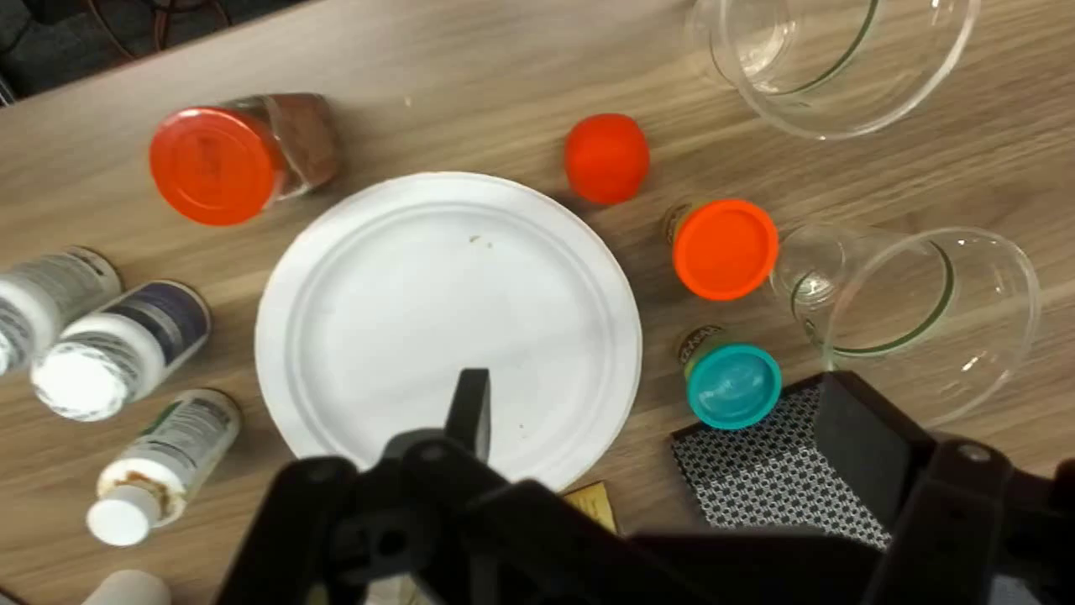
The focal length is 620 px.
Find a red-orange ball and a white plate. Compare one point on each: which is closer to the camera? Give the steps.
Red-orange ball: pixel (606, 149), depth: about 29.6 cm
White plate: pixel (446, 276), depth: about 35.3 cm
Depths: 29.6 < 35.3
Closer: red-orange ball
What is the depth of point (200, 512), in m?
0.398
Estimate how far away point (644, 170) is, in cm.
31.1
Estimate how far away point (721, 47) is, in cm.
32.2
